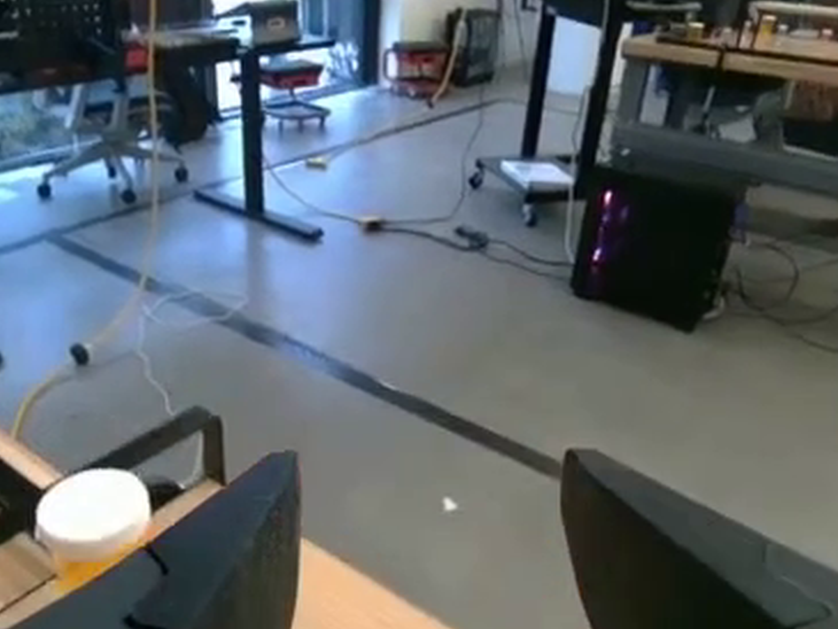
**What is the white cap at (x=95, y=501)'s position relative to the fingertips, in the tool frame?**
Left: 7.9 centimetres; down: 4.3 centimetres; forward: 6.1 centimetres.

